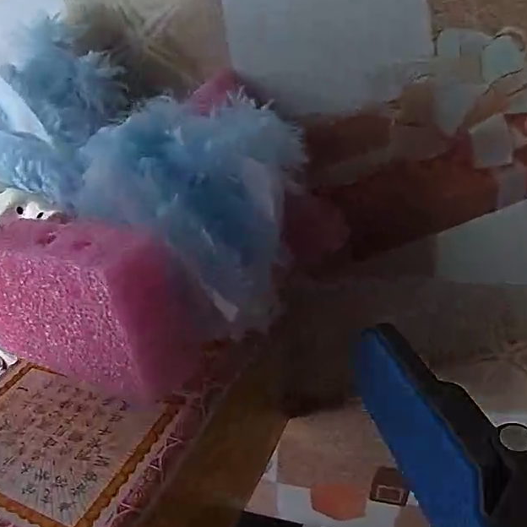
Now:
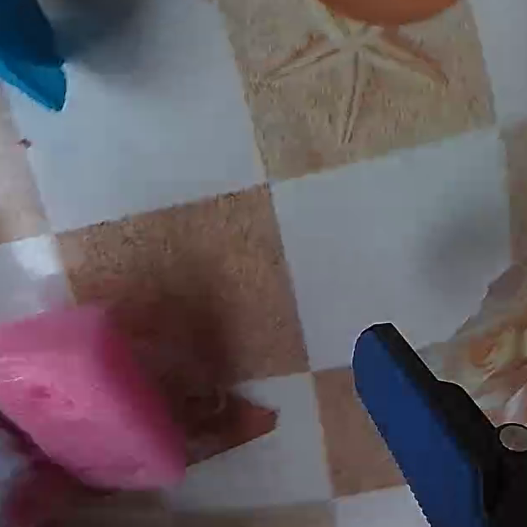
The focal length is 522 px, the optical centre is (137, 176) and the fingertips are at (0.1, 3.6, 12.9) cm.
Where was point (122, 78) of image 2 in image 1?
out of view
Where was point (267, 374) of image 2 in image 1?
out of view
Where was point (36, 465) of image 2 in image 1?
[316, 193]
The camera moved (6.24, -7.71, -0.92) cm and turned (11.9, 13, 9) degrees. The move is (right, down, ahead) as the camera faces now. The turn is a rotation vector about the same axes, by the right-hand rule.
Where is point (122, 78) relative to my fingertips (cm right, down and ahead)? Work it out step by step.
Match in image 1: out of view, so can't triangulate
Depth ≈ 13.9 cm
Right of the camera = (x - centre x) × depth / focal length = (122 - 137) × 13.9 / 522 = -0.4 cm
Down from the camera = (y - centre y) × depth / focal length = (78 - 176) × 13.9 / 522 = -2.6 cm
From the fingertips = (right, down, depth) - fingertips = (-0.4, -2.6, 13.9) - (0.1, 3.6, 12.9) = (-0.5, -6.2, 1.0) cm
Is that point where the fingertips would close? no
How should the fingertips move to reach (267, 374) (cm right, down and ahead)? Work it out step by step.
Match in image 1: out of view, so can't triangulate
Depth ≈ 15.0 cm
Right of the camera ≈ 4.0 cm
Down from the camera ≈ 6.1 cm
From the fingertips = (right, down, depth) - fingertips = (4.0, 6.1, 15.0) - (0.1, 3.6, 12.9) = (3.9, 2.5, 2.1) cm
Is that point where the fingertips would close? no
